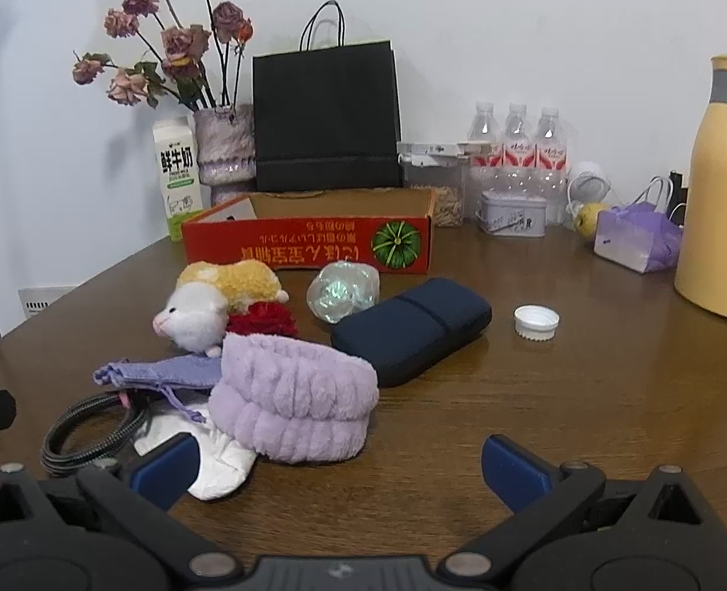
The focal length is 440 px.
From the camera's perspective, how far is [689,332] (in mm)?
361

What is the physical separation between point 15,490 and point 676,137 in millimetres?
1007

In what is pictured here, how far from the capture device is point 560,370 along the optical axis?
31.7 cm

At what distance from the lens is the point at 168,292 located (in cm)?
51.4

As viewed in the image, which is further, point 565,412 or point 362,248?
point 362,248

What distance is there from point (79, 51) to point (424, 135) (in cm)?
88.4

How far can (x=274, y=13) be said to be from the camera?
728 millimetres

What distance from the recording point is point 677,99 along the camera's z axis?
2.109 ft

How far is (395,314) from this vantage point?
0.338 m

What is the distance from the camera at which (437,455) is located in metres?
0.240

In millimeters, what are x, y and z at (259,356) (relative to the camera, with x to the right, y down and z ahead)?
(-57, 33, 231)

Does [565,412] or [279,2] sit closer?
[565,412]

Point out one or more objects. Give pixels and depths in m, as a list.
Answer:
- purple pouch (160, 372): 0.266 m
- open red box (306, 246): 0.526 m
- shiny ball (344, 290): 0.366 m
- tin (512, 213): 0.675 m
- white cap (535, 321): 0.361 m
- navy case (411, 328): 0.324 m

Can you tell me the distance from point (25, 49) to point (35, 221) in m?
0.527

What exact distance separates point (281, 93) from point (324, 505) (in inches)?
26.82

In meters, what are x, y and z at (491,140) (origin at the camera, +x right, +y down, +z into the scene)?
(0.236, -0.290, 0.746)

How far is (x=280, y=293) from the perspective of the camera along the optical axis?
0.411 m

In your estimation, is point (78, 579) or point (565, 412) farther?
point (565, 412)
